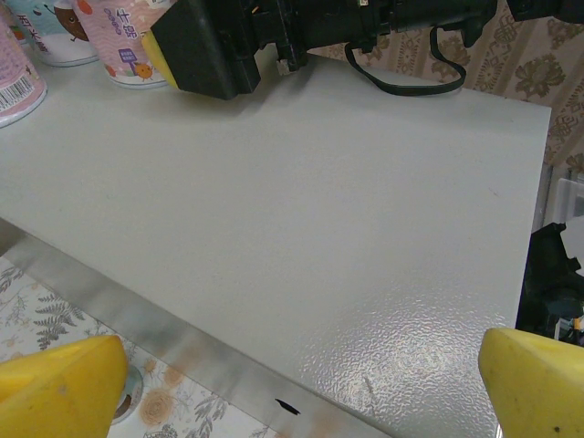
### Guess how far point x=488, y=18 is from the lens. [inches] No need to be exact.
About 7 inches from the camera.

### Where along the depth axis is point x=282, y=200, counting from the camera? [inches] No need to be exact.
It's roughly 7 inches from the lens.

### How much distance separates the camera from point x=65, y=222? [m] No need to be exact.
I'd estimate 0.18 metres.

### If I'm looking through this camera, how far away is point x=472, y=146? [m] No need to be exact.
0.20 metres or so.

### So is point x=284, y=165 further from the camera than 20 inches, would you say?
No

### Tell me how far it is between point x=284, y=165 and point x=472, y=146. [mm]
The distance is about 105 millimetres.

